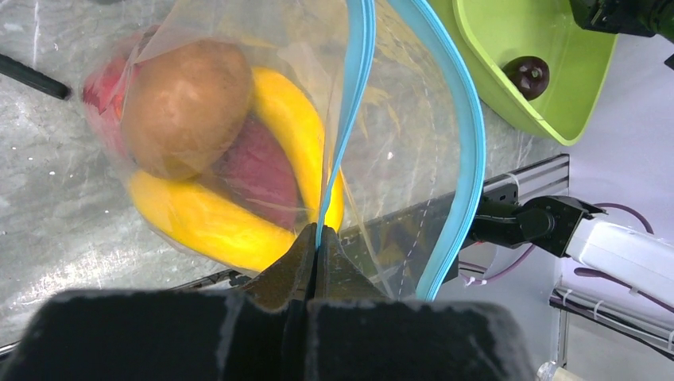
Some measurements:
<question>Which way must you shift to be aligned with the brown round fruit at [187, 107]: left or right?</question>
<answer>I'd say left.</answer>
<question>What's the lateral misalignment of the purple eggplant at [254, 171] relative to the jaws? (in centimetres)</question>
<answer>About 4.7 centimetres left, I think.</answer>
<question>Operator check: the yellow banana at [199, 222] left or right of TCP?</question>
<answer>Pretty sure it's left.</answer>
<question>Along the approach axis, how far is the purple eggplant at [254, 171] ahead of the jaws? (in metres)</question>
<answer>Approx. 0.069 metres.</answer>
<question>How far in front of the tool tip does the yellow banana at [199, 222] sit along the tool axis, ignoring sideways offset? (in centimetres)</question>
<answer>Looks like 3.4 centimetres.</answer>
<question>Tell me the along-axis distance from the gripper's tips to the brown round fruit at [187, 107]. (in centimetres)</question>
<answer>6.4 centimetres.</answer>
